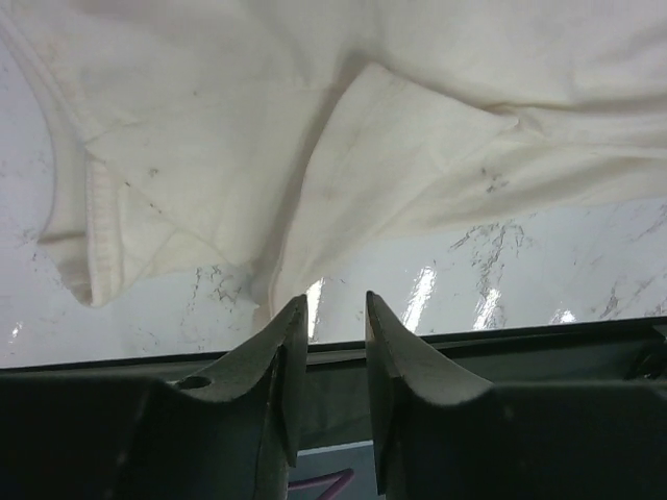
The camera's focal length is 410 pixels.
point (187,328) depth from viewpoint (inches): 11
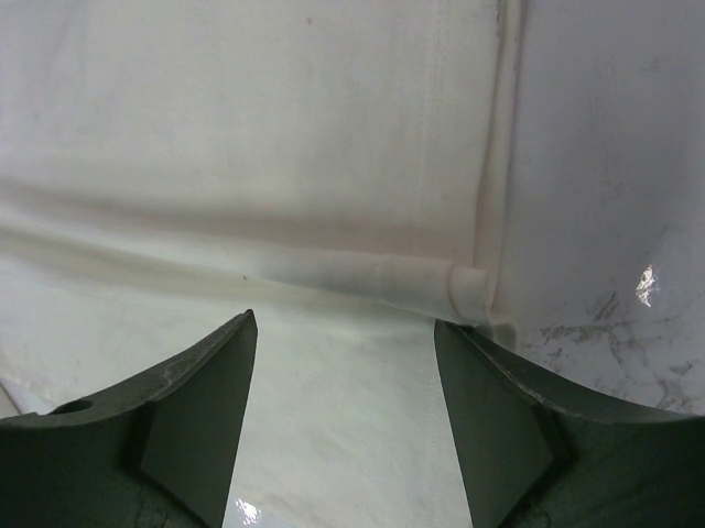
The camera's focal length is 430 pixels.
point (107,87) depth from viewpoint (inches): 8
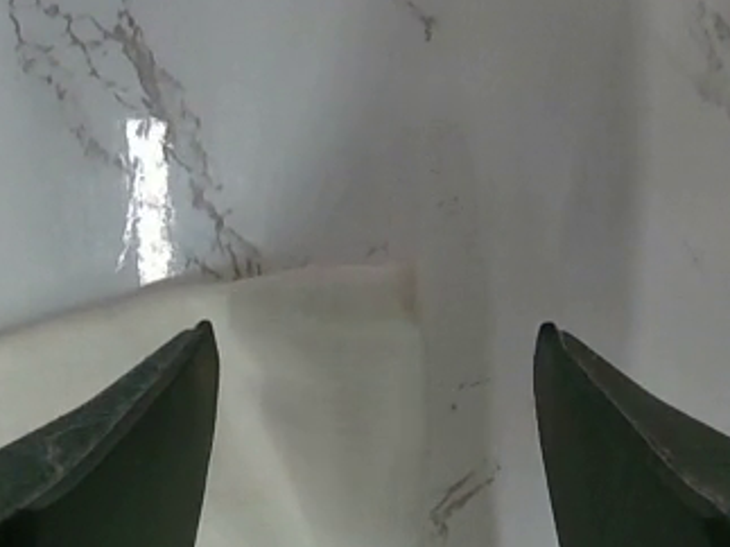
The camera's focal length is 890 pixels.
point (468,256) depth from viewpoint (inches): 6
